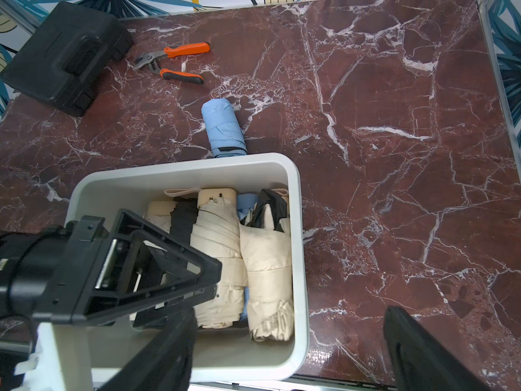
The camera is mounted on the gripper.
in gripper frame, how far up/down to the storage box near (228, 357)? 6.2 inches down
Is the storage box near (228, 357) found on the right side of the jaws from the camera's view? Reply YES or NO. NO
